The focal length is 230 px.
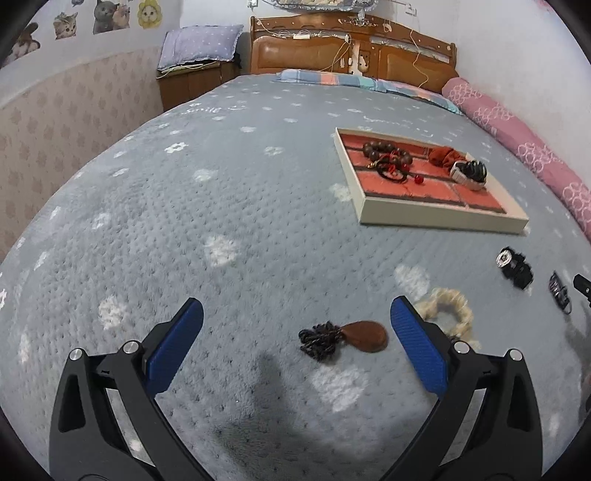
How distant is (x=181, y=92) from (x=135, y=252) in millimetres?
1819

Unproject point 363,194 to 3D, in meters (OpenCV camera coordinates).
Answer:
(0.072, -0.043, 0.232)

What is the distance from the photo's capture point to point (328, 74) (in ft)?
3.888

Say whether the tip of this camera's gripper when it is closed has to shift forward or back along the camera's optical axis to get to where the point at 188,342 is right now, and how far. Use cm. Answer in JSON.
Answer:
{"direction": "back", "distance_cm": 4.2}

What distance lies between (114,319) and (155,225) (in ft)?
0.392

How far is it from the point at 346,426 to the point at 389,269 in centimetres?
14.8

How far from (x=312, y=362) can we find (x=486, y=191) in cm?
46.1

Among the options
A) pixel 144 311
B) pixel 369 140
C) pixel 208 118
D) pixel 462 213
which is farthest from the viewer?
pixel 208 118

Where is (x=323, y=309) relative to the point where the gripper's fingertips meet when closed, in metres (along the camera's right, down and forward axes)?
(0.023, 0.024, 0.046)

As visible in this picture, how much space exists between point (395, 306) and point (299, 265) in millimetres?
107

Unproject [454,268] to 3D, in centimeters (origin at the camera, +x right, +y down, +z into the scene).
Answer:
(17.6, 3.6, 20.7)

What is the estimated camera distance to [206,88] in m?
1.373

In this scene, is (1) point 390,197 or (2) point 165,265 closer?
(2) point 165,265

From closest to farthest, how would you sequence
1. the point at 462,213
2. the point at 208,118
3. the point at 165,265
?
1. the point at 165,265
2. the point at 462,213
3. the point at 208,118

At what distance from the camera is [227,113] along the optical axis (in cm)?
58.4

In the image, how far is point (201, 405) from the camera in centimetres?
11.1

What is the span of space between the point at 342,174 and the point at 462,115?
1.519 m

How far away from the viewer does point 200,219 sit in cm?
24.0

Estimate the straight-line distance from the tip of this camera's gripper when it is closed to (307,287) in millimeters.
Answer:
62

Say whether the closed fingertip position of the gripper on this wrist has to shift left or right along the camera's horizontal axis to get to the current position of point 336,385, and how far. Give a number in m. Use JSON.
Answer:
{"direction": "right", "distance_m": 0.028}

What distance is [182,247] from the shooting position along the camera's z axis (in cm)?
20.9

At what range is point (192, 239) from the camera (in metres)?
0.218

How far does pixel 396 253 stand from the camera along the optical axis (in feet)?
0.729

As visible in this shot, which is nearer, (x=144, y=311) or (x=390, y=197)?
(x=144, y=311)

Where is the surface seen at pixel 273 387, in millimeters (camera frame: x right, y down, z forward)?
(-15, 102, 129)

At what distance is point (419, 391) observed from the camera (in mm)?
122

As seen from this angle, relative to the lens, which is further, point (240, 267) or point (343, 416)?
point (240, 267)
